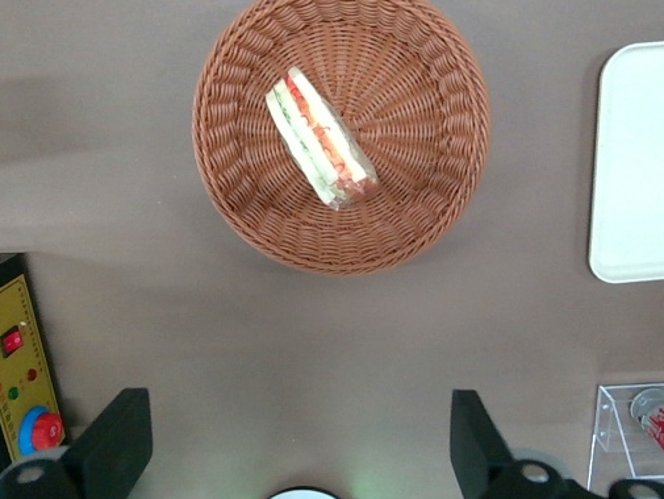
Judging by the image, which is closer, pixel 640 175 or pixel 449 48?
pixel 449 48

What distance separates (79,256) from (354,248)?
0.325 m

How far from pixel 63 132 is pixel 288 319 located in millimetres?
329

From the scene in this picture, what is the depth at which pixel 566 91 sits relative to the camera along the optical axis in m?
0.532

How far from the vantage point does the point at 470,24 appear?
0.512 m

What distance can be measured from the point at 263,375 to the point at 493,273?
31.3cm

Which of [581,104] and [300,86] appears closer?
[300,86]

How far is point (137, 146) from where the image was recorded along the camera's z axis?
1.842 ft

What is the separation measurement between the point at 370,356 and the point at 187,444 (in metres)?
0.277

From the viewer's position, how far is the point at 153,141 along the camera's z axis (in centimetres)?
55.9

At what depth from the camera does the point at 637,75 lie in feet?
1.718

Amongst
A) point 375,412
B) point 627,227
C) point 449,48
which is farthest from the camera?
point 375,412

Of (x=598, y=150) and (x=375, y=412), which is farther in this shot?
(x=375, y=412)

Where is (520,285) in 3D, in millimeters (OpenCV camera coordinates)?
(225, 43, 607)

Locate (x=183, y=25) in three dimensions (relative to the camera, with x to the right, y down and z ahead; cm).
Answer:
(-15.3, -23.0, 51.9)

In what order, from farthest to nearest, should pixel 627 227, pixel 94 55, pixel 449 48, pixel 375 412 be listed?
pixel 375 412
pixel 627 227
pixel 94 55
pixel 449 48

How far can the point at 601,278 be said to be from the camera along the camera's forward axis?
0.594 metres

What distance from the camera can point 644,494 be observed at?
95 millimetres

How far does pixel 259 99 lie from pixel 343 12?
122 millimetres

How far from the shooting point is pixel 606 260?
23.36 inches

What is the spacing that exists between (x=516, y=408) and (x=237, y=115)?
0.504 metres

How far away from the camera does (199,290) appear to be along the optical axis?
617 mm

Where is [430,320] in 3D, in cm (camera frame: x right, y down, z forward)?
(12.1, 8.7, 62.5)
